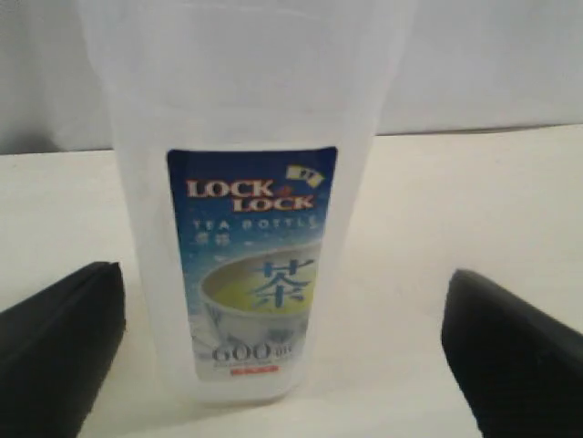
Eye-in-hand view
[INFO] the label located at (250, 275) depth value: 12.4 centimeters
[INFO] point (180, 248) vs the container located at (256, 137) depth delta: 2.2 centimeters
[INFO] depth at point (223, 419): 16.9 centimeters
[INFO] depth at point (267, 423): 16.9 centimeters
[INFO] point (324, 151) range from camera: 10.1 centimeters
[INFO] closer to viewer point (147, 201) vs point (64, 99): point (147, 201)
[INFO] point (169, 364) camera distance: 16.4 centimeters
